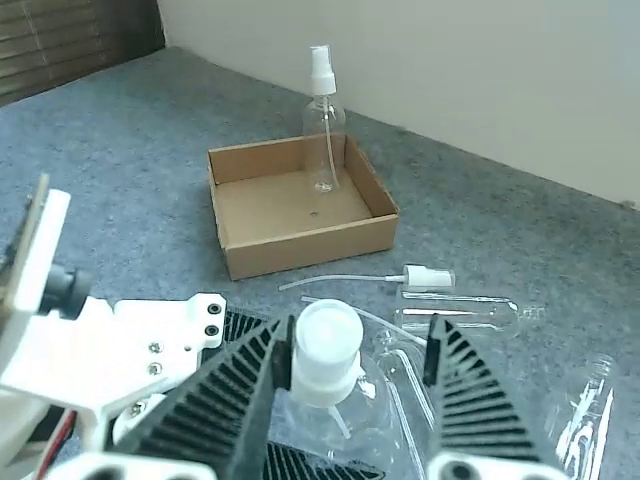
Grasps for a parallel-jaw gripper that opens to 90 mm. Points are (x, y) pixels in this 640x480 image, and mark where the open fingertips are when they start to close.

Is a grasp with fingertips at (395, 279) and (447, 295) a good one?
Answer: No

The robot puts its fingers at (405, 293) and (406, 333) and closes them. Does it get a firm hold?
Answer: No

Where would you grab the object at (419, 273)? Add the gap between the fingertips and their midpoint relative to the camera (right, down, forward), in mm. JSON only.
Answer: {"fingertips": [[424, 261], [427, 316]], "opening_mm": 61, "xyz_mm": [81, 40, 386]}

